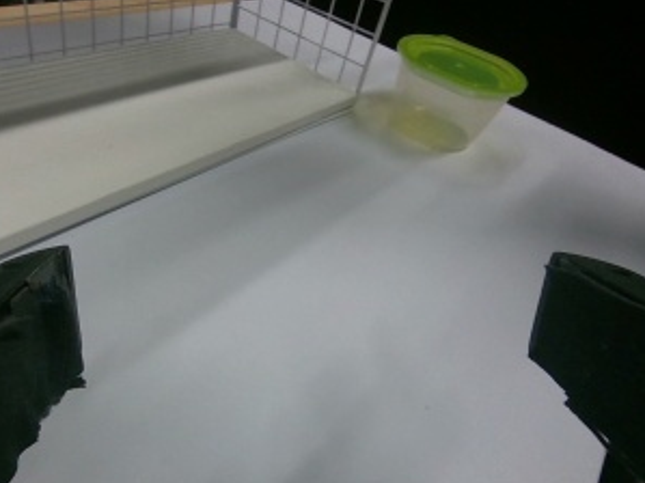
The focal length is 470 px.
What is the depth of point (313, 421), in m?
0.189
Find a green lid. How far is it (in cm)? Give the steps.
Position in the image: (449, 61)
Endpoints: (400, 41), (521, 91)
Size in pixels = √((521 − 400)² + (91 − 41)²) = 131 px
Physical size ≈ 10.0 cm
Distance = focal length × physical size ÷ size in pixels = 470 × 10.0 ÷ 131 = 35.9 cm
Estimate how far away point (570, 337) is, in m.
0.080
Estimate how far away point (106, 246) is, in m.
0.236
